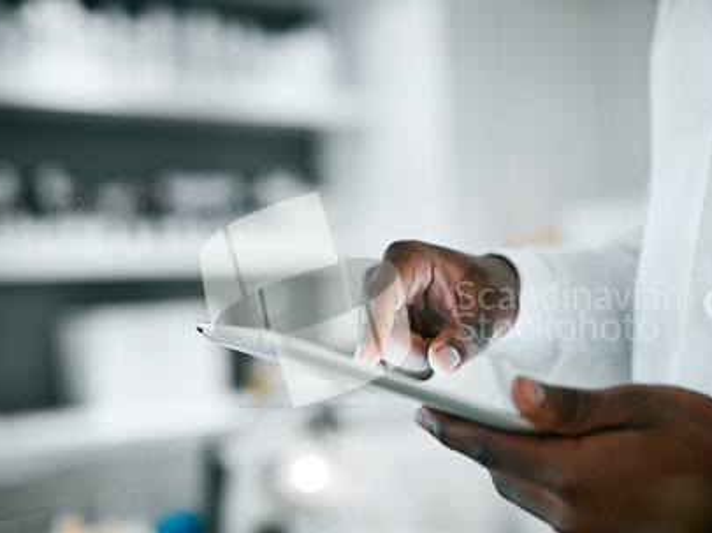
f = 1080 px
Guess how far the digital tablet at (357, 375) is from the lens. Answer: 638 mm
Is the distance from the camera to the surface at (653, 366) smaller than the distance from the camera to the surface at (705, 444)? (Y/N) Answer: N
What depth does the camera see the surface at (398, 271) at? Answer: 798 mm
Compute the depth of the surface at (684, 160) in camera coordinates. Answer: 879 mm
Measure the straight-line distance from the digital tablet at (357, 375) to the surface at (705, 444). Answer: 218 mm
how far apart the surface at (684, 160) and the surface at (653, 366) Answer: 174 mm
